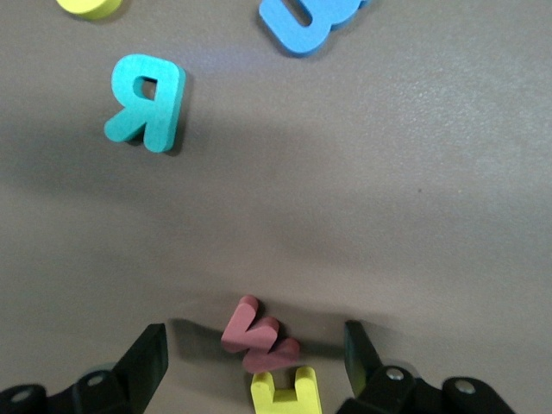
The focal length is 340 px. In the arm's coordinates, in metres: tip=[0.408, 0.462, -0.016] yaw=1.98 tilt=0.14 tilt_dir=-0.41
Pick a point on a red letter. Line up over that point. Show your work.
Red letter: pixel (259, 334)
Where the gripper would land: (255, 329)
Offset right in the picture ≈ 0.004 m
Offset up in the picture ≈ 0.010 m
Picture right, in the arm's axes = (cos(yaw), sin(yaw)) = (cos(1.98), sin(1.98)) = (-0.398, 0.917)
Picture up, in the arm's axes = (-sin(yaw), cos(yaw)) = (-0.917, -0.398)
Move = offset right × picture right + offset up × picture up = 0.004 × (-0.398, 0.917) + 0.010 × (-0.917, -0.398) = (-0.011, 0.000) m
Target = tip + move = (0.408, 0.462) + (-0.011, 0.000) = (0.397, 0.462) m
Length of the move = √((-0.011)² + 0.000²) = 0.011 m
Already lined up (within 0.02 m)? 0.011 < 0.02, so yes
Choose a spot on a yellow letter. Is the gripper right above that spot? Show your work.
Yellow letter: pixel (285, 392)
Where the gripper would land: (255, 329)
Offset right in the picture ≈ 0.016 m
Offset up in the picture ≈ -0.022 m
Picture right, in the arm's axes = (cos(yaw), sin(yaw)) = (cos(1.98), sin(1.98)) = (-0.398, 0.917)
Picture up, in the arm's axes = (-sin(yaw), cos(yaw)) = (-0.917, -0.398)
Move = offset right × picture right + offset up × picture up = 0.016 × (-0.398, 0.917) + (-0.022) × (-0.917, -0.398) = (0.014, 0.023) m
Target = tip + move = (0.408, 0.462) + (0.014, 0.023) = (0.422, 0.485) m
Length of the move = √(0.014² + 0.023²) = 0.027 m
Lined up (within 0.02 m)? 0.027 ≥ 0.02, so no
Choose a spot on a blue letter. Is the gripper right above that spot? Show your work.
Blue letter: pixel (307, 22)
Where the gripper would land: (255, 329)
Offset right in the picture ≈ 0.024 m
Offset up in the picture ≈ 0.133 m
Picture right, in the arm's axes = (cos(yaw), sin(yaw)) = (cos(1.98), sin(1.98)) = (-0.398, 0.917)
Picture up, in the arm's axes = (-sin(yaw), cos(yaw)) = (-0.917, -0.398)
Move = offset right × picture right + offset up × picture up = 0.024 × (-0.398, 0.917) + 0.133 × (-0.917, -0.398) = (-0.132, -0.031) m
Target = tip + move = (0.408, 0.462) + (-0.132, -0.031) = (0.276, 0.431) m
Length of the move = √((-0.132)² + (-0.031)²) = 0.136 m
Lined up (within 0.02 m)? 0.136 ≥ 0.02, so no
